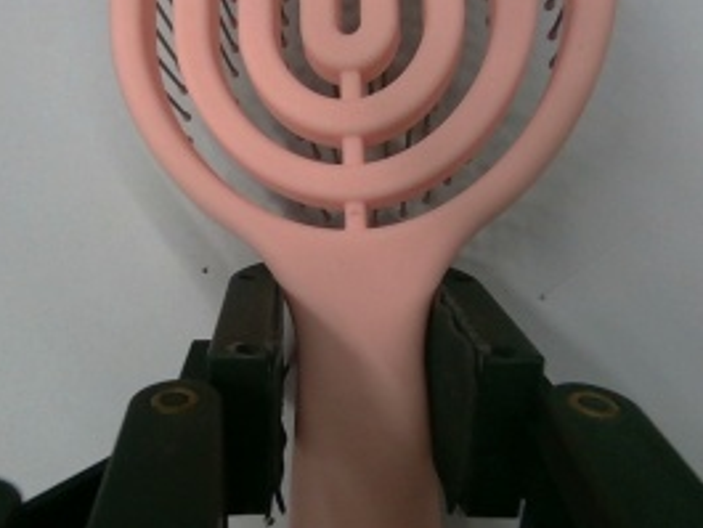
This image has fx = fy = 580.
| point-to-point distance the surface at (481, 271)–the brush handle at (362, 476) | 4.9 cm. |
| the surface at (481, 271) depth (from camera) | 11.3 cm. |
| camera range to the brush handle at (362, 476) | 8.0 cm. |
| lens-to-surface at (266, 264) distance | 8.4 cm. |
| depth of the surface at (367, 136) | 8.3 cm. |
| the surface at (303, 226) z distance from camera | 8.3 cm. |
